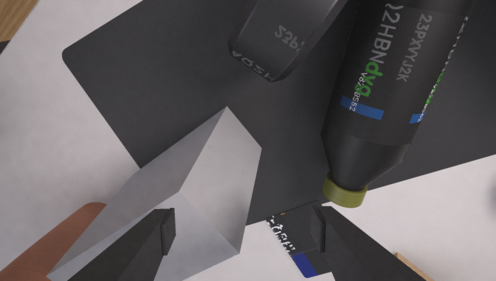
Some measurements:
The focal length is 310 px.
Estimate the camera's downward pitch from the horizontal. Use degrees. 62°
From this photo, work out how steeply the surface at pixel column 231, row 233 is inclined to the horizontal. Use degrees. 90°
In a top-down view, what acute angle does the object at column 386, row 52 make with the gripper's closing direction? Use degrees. 81°
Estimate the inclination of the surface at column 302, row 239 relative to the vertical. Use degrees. 90°
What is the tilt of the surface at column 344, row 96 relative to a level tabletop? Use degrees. 57°
